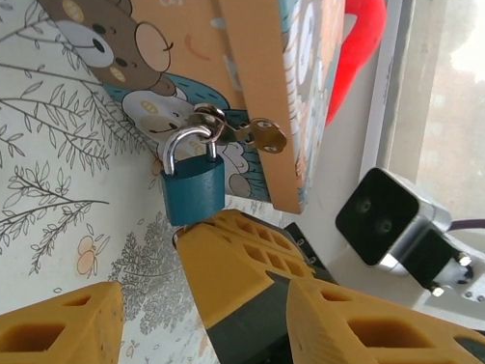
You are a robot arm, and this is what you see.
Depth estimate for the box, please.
roughly 9.8 cm
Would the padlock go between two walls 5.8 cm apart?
yes
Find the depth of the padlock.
roughly 14.2 cm
